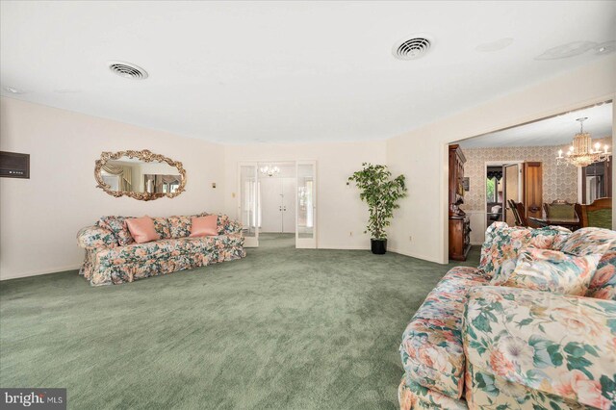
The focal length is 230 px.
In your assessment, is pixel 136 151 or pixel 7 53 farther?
pixel 136 151

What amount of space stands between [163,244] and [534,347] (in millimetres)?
4156

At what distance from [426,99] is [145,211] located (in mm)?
5213

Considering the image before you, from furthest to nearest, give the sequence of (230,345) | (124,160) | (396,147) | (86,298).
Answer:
(396,147), (124,160), (86,298), (230,345)

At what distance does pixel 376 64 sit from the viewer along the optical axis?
2.36m

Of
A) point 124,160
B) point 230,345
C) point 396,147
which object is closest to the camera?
point 230,345

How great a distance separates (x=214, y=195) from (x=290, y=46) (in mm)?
4340

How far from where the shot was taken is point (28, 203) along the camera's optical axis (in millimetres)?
3406

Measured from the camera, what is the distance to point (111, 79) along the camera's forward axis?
8.83 ft

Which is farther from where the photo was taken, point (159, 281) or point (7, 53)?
point (159, 281)

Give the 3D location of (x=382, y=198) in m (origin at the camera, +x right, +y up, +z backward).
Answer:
(1.56, 0.13, -4.88)

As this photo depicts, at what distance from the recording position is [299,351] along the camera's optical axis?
1.72 metres

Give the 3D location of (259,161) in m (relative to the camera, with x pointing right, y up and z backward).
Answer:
(-1.22, 1.10, -5.86)

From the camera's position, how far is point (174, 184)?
16.2 feet

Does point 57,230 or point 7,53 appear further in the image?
point 57,230

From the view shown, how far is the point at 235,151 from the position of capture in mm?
5918

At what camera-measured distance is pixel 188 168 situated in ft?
17.0

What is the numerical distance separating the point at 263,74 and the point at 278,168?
19.0 ft

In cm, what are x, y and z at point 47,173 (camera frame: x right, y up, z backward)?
(-395, 47, -354)

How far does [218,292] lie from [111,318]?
101 centimetres

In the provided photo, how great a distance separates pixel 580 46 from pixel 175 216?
19.5 ft

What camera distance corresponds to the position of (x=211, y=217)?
15.3ft

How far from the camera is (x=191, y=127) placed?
4.46 m
